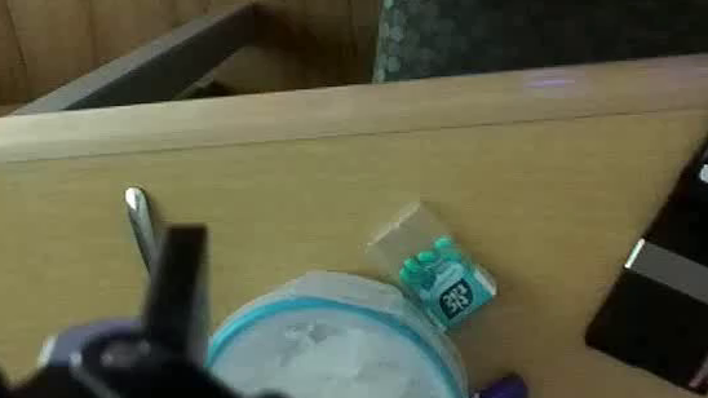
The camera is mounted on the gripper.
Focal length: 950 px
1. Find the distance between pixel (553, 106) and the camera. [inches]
Roughly 22.0 in.
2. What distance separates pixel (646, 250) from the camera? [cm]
56.8 cm.
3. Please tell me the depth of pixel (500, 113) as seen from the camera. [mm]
Maybe 563 mm.
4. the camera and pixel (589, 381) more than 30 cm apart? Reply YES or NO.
YES
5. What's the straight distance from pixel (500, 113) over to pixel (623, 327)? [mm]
The distance is about 149 mm.
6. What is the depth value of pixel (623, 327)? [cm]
58.6 cm.
